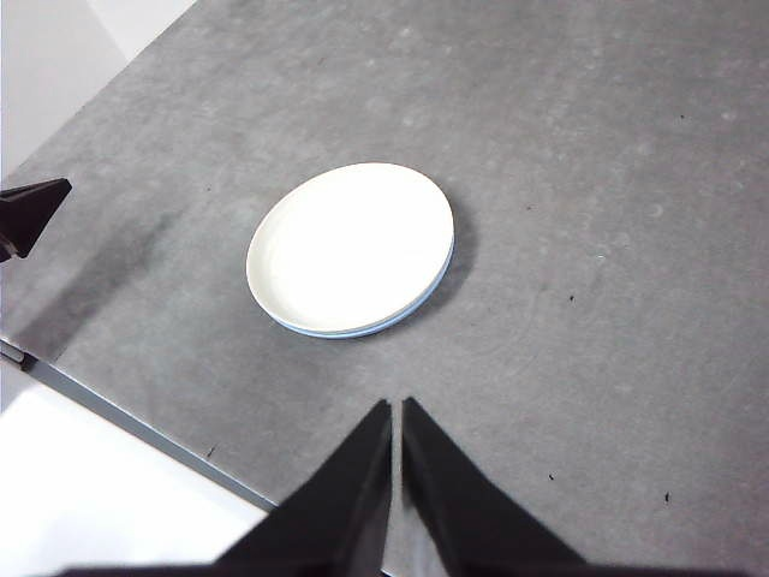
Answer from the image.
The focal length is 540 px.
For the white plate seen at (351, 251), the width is twenty centimetres.
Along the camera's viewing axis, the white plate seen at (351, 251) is fifty-three centimetres out.
